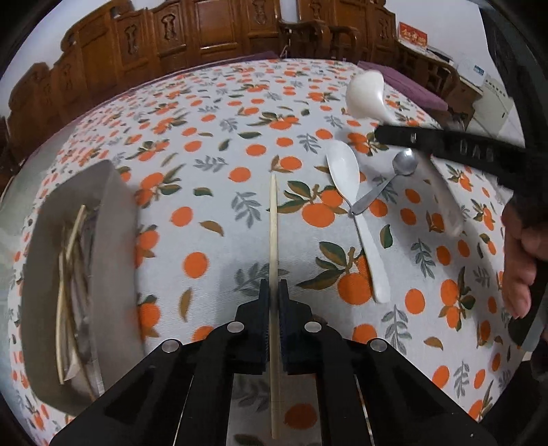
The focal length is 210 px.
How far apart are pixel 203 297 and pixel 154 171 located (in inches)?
6.20

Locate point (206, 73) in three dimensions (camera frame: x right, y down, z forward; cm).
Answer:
(-16.6, -39.2, 38.8)

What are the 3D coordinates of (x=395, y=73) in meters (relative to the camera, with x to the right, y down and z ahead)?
(0.694, -0.914, 0.789)

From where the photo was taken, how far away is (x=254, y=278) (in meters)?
0.146

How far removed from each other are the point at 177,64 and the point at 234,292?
121.2cm

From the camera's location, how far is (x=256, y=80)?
13.23 inches

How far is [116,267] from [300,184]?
0.169 meters

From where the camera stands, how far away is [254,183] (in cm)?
19.0

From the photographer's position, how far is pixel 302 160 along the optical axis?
207 millimetres

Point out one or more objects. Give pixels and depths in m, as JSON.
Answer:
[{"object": "grey oblong holder", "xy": [112, 247], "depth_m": 0.119}, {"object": "flat white spoon", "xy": [346, 178], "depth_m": 0.183}, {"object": "pale wooden chopstick", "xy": [274, 219], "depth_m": 0.166}, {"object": "ladle", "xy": [366, 96], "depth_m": 0.135}, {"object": "small metal spoon", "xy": [404, 165], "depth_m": 0.196}]

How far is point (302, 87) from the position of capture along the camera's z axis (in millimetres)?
316

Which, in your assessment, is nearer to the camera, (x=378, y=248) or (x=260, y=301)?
(x=260, y=301)

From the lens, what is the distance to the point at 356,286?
14.2cm

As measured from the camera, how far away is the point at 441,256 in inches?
5.95

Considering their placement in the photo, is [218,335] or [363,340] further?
[363,340]

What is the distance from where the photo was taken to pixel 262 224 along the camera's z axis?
16.8 cm

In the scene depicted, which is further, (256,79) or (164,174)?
(256,79)

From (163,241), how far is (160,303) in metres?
0.053
